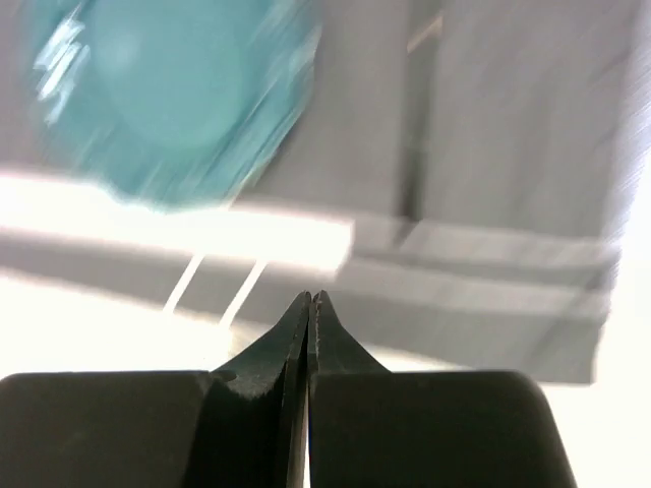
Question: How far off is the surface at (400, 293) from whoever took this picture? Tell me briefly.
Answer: Depth: 0.261 meters.

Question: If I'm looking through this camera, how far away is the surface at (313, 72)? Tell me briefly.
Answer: Estimated at 0.245 meters.

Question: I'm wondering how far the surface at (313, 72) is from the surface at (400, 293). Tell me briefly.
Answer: Straight line: 0.148 meters.

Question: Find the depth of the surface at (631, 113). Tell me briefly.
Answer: Maybe 0.208 meters.

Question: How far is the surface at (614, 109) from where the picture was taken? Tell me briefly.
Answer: About 0.209 meters.

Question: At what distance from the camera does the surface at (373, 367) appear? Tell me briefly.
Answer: Maybe 0.080 meters.

